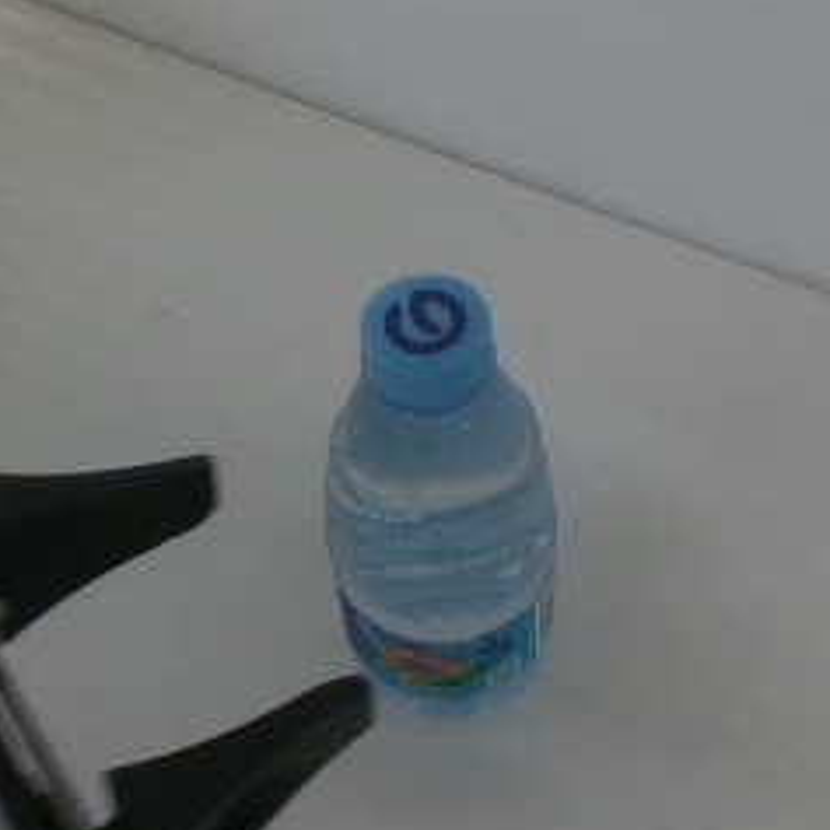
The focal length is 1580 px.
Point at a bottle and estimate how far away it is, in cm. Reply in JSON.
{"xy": [439, 513], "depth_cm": 40.1}
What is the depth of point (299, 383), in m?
0.57
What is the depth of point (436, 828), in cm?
48.0
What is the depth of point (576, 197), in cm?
61.7
